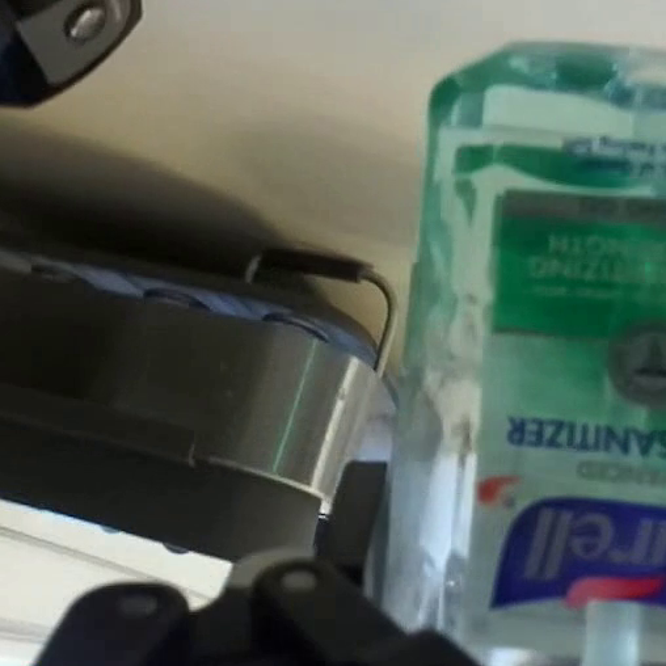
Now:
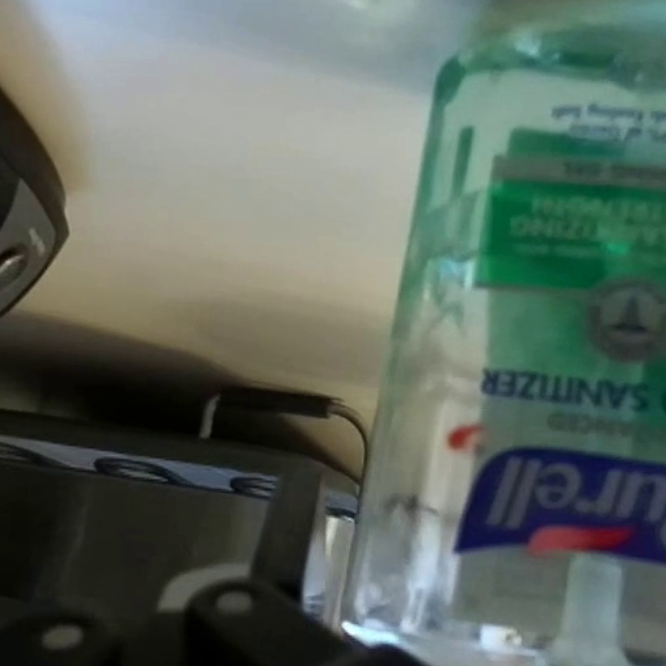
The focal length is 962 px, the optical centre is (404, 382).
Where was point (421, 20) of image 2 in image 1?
out of view
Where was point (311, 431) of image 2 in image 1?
[342, 294]
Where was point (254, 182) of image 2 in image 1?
out of view
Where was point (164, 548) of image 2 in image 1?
[199, 367]
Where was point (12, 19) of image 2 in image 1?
out of view
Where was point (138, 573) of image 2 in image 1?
[173, 387]
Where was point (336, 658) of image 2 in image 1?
on the gripper
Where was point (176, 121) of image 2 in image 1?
out of view
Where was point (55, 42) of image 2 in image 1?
out of view
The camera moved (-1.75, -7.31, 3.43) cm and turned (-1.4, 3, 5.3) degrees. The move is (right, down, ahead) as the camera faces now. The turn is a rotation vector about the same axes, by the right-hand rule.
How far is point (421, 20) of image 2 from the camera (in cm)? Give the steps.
Same point in image 1: out of view, so can't triangulate
Estimated depth ~ 16.6 cm
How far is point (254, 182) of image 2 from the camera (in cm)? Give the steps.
Same point in image 1: out of view, so can't triangulate
Estimated depth ~ 23.7 cm
